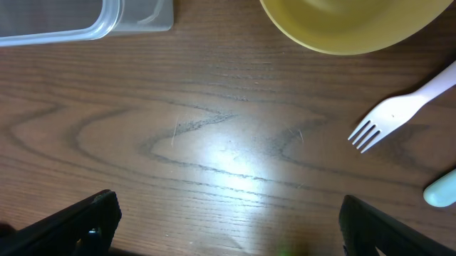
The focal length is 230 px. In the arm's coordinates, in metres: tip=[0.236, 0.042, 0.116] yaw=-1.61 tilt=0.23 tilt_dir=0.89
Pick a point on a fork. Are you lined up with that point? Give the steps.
Fork: pixel (393, 112)
Going straight down, the gripper lands at: (252, 125)
Gap right in the image: about 0.113 m
Gap up in the image: about 0.018 m
Image right, in the arm's axes = (cos(yaw), sin(yaw)) = (cos(-1.61), sin(-1.61)) = (-0.039, -0.999)
Image up, in the arm's axes = (-sin(yaw), cos(yaw)) = (0.999, -0.039)
Move = gap right * image right + gap up * image up = 0.113 * (-0.039, -0.999) + 0.018 * (0.999, -0.039) = (0.014, -0.114) m
Goal = tip + move = (0.236, 0.042) + (0.014, -0.114) = (0.250, -0.072) m
Distance to move = sqrt(0.014^2 + (-0.114)^2) = 0.115 m
Lined up (within 0.02 m)? 0.115 >= 0.02, so no
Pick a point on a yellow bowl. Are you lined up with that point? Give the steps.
Yellow bowl: pixel (338, 27)
Going straight down, the gripper lands at: (252, 125)
Gap right in the image: about 0.063 m
Gap up in the image: about 0.084 m
Image right, in the arm's axes = (cos(yaw), sin(yaw)) = (cos(-1.61), sin(-1.61)) = (-0.039, -0.999)
Image up, in the arm's axes = (-sin(yaw), cos(yaw)) = (0.999, -0.039)
Move = gap right * image right + gap up * image up = 0.063 * (-0.039, -0.999) + 0.084 * (0.999, -0.039) = (0.081, -0.066) m
Goal = tip + move = (0.236, 0.042) + (0.081, -0.066) = (0.317, -0.024) m
Distance to move = sqrt(0.081^2 + (-0.066)^2) = 0.104 m
Lined up (within 0.02 m)? 0.104 >= 0.02, so no
